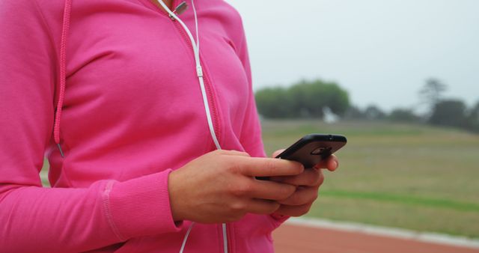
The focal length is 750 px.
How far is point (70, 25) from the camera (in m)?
0.83
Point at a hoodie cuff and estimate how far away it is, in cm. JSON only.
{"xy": [141, 206], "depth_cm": 77.6}
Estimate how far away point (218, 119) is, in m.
0.85
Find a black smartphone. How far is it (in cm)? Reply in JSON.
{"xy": [313, 148], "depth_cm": 78.2}
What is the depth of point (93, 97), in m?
0.83
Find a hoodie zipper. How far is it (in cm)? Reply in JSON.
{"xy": [206, 86], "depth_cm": 86.7}
